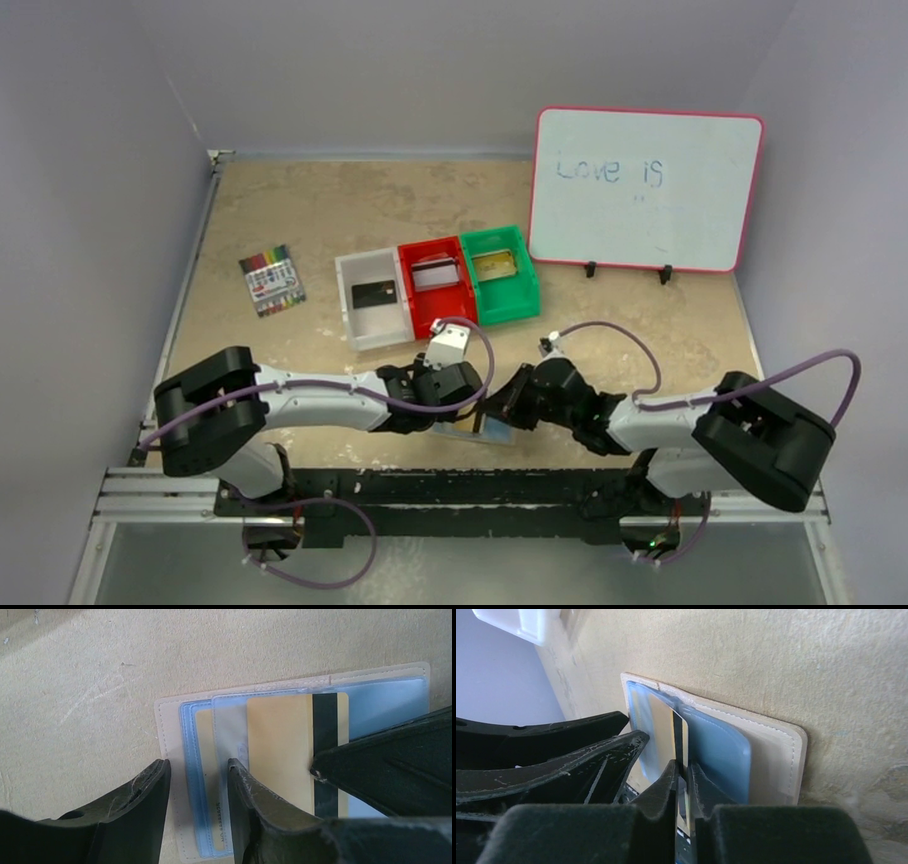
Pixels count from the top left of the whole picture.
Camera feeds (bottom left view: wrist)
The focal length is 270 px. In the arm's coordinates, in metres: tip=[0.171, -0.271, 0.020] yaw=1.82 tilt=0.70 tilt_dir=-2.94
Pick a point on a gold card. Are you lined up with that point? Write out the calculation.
Gold card: at (279, 748)
Going straight down, the gripper lands at: (198, 760)
Gap right in the picture ≈ 0.049 m
Gap up in the picture ≈ 0.008 m
Picture right, in the arm's axes = (cos(yaw), sin(yaw)) = (cos(1.82), sin(1.82)) = (-0.247, 0.969)
Picture up, in the arm's axes = (-sin(yaw), cos(yaw)) = (-0.969, -0.247)
Move = gap right × picture right + gap up × picture up = 0.049 × (-0.247, 0.969) + 0.008 × (-0.969, -0.247) = (-0.020, 0.046) m
Target = tip + move = (0.171, -0.271) + (-0.020, 0.046) = (0.151, -0.225) m
Distance to move = √((-0.020)² + 0.046²) = 0.050 m
Lined up (within 0.02 m)? 0.050 ≥ 0.02, so no
